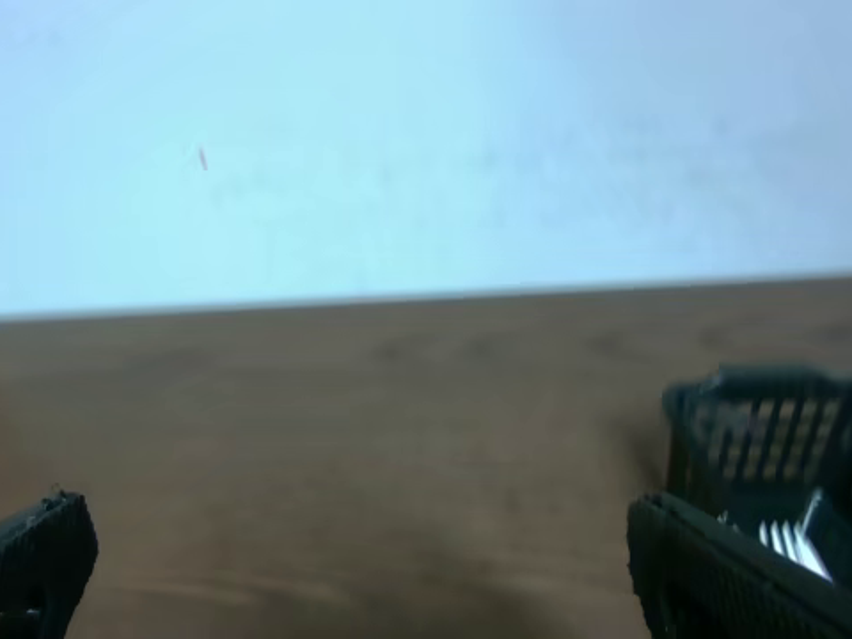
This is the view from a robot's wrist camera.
To grab the black basket at (794, 435), do I steer left or right? Right.
tcp to the black basket at (794, 435) along the approach axis, how far
Measure in mm. A rough figure will do. Approx. 209 millimetres.
